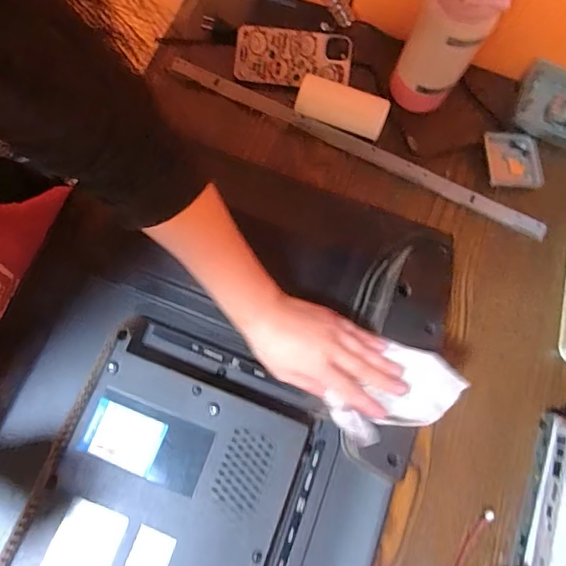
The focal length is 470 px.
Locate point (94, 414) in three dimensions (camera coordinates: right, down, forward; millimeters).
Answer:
(-168, 113, 436)

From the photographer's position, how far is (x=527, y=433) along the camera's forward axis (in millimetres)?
516

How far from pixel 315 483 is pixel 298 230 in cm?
24.2

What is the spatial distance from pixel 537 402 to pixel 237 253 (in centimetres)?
36.7

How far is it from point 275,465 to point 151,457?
4.28 inches

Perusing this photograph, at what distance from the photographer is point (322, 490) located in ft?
1.53

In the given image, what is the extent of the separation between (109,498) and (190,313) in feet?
0.56

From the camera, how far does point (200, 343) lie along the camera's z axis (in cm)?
48.0

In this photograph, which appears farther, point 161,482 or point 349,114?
point 349,114

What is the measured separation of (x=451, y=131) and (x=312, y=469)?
0.42 metres

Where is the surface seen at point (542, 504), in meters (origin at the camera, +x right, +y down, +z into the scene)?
(0.242, 0.203, 0.475)

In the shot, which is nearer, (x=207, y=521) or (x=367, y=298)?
(x=207, y=521)

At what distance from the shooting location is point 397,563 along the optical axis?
491 mm

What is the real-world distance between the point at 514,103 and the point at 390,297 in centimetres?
29.0

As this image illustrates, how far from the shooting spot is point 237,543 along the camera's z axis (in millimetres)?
424

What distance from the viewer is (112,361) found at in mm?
445

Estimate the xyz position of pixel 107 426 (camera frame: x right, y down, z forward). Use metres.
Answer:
(-0.156, 0.123, 0.436)

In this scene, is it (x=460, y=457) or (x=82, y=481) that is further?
(x=460, y=457)

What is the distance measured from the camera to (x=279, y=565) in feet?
1.47

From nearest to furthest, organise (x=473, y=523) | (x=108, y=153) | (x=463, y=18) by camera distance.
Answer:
(x=108, y=153), (x=463, y=18), (x=473, y=523)

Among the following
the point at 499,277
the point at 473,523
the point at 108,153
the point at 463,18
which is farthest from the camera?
the point at 499,277

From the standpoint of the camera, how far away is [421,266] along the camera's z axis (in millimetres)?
508

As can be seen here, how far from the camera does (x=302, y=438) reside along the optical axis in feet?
1.44
